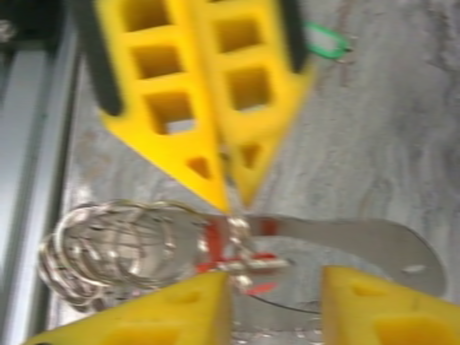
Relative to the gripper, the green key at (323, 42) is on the right.
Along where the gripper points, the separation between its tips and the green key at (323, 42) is 27.5 cm.
